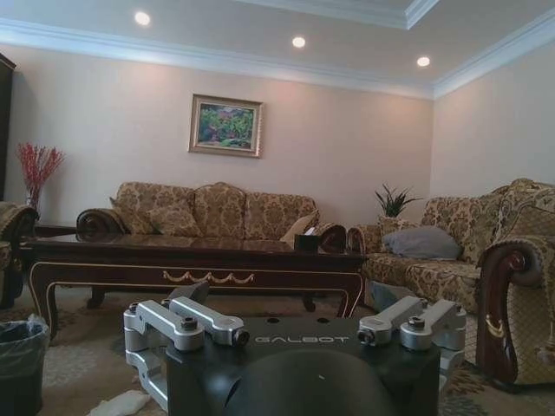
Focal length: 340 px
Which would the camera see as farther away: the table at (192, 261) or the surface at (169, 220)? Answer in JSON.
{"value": "surface at (169, 220)"}
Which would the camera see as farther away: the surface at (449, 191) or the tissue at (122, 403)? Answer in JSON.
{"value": "surface at (449, 191)"}
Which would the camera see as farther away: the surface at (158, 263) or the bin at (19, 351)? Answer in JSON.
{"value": "surface at (158, 263)"}
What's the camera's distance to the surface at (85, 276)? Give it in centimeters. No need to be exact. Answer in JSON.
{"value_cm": 161}
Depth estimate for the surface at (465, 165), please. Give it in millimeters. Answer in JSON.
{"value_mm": 3661}
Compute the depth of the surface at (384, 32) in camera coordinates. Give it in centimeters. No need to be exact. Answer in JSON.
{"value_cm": 319}
